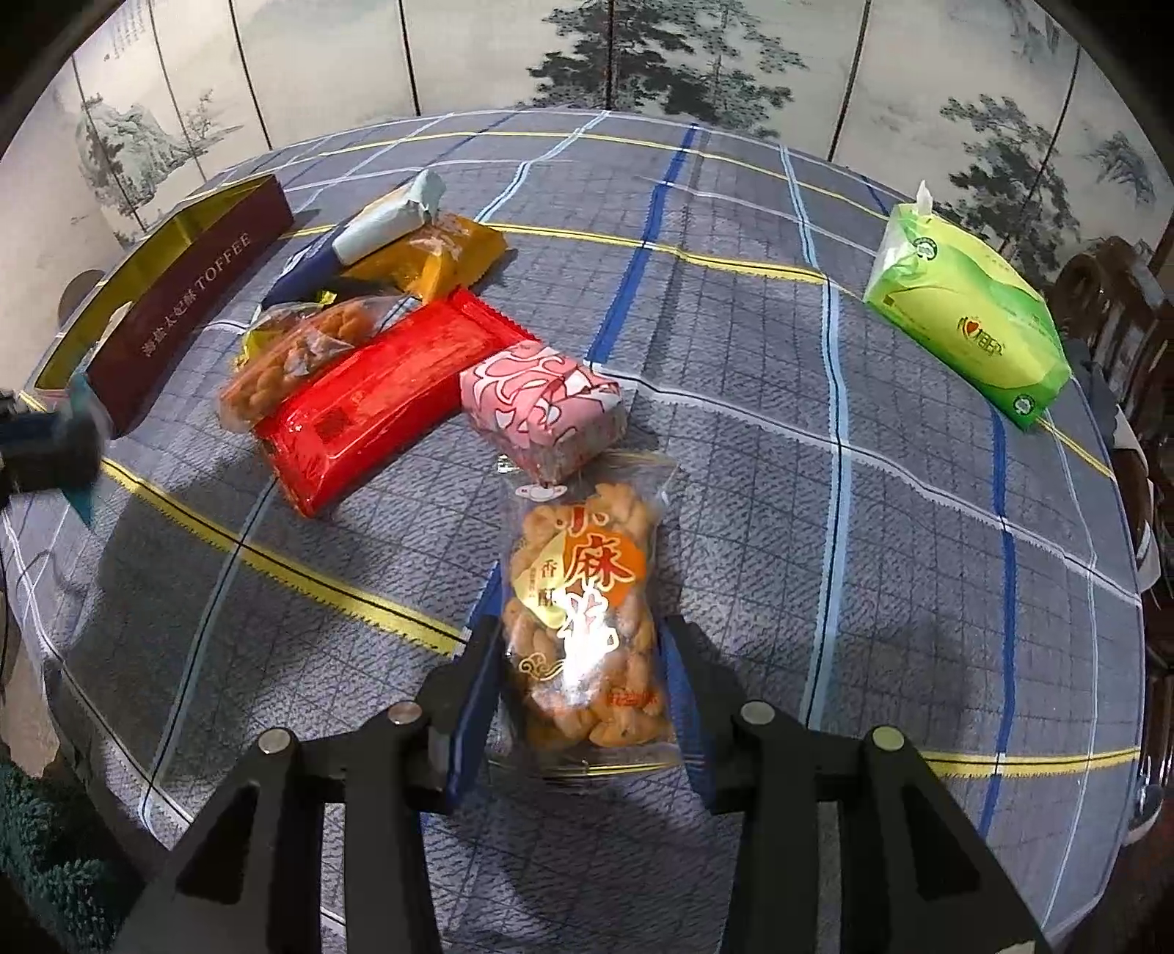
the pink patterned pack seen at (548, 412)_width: 3.8 centimetres.
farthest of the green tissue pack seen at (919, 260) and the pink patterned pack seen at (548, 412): The green tissue pack.
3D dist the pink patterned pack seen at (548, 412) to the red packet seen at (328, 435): 8.3 centimetres.
